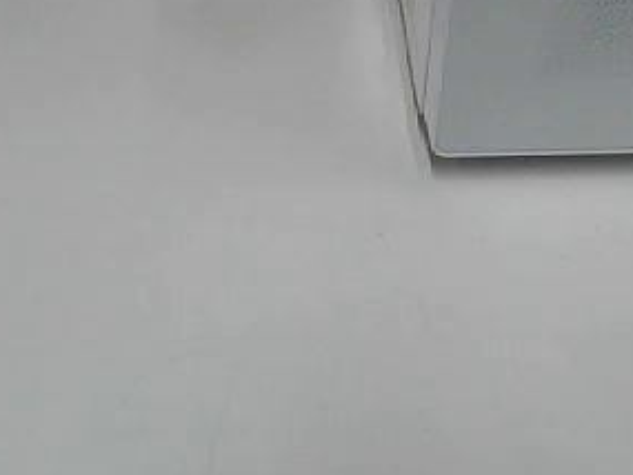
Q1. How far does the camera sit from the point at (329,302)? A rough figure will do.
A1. The camera is separated from the point at (329,302) by 48 centimeters.

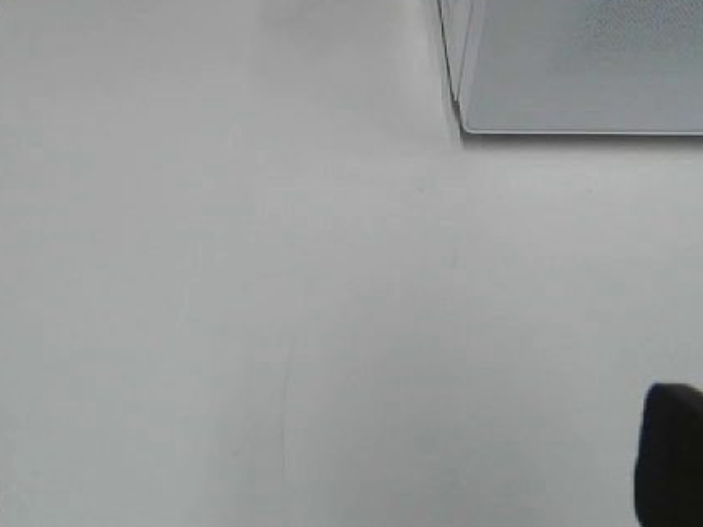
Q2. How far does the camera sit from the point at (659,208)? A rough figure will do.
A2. The camera is separated from the point at (659,208) by 50 centimeters.

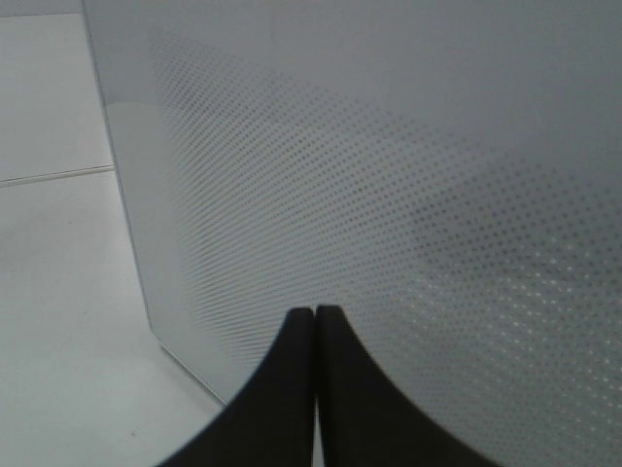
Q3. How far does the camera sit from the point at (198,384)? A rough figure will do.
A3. The camera is separated from the point at (198,384) by 30 centimeters.

